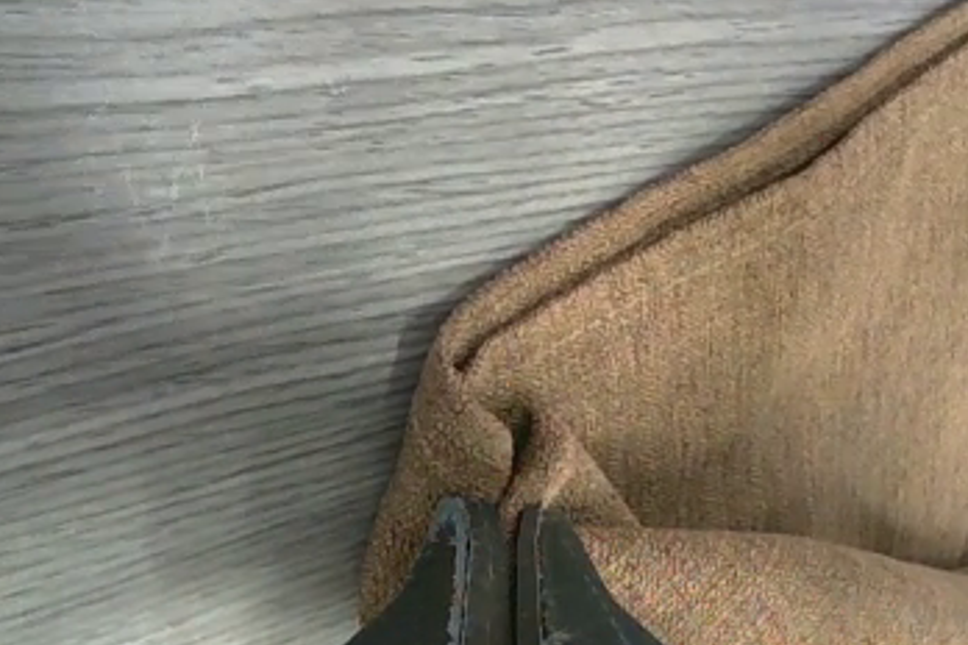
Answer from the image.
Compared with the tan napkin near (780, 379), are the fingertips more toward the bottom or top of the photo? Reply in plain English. The fingertips are nearer the bottom of the photo than the tan napkin near (780, 379).
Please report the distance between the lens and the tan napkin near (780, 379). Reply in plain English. It's 20 cm away.
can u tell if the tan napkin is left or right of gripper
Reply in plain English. Should be right.
